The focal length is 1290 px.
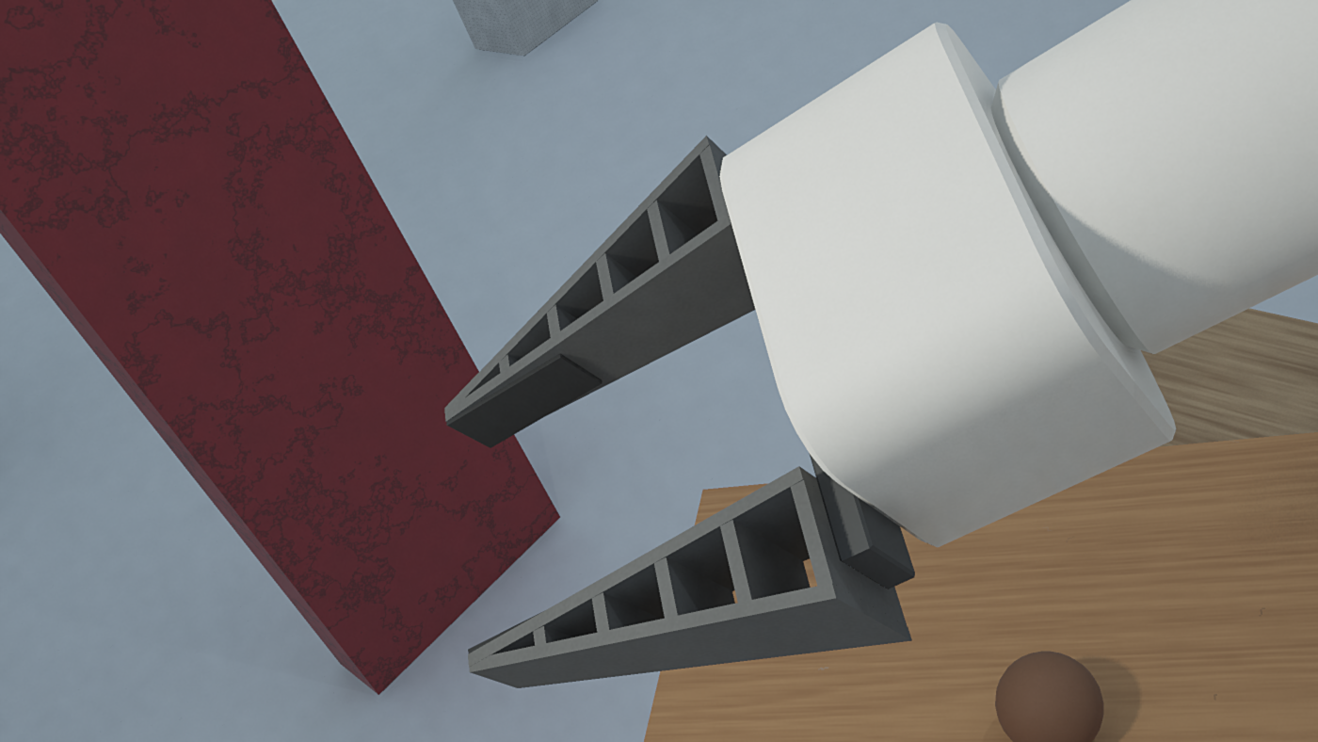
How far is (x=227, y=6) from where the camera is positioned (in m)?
1.501

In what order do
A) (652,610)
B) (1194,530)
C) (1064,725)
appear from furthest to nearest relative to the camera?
(1194,530) → (1064,725) → (652,610)

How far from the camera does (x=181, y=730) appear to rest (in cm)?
200.9

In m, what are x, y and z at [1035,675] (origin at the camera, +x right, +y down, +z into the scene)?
(0.141, 0.114, 0.482)

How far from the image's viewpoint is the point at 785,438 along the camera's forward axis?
204.6 centimetres

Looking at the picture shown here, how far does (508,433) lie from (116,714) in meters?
2.069

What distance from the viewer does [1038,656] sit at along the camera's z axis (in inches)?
19.29

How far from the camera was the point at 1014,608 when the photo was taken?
556 mm

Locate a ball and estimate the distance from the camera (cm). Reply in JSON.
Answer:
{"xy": [1049, 700], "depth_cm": 47.5}

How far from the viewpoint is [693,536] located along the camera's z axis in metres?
0.217

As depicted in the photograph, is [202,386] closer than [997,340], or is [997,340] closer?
[997,340]

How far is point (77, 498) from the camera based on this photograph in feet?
8.616

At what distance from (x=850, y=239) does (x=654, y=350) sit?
75 mm

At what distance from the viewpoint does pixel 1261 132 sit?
17.7cm

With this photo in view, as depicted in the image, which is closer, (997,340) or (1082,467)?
(997,340)

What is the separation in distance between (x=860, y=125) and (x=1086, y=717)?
339 mm

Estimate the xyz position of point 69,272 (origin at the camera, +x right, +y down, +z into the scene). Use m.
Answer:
(-0.666, -0.111, 1.455)

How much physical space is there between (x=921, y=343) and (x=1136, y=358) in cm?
4.8
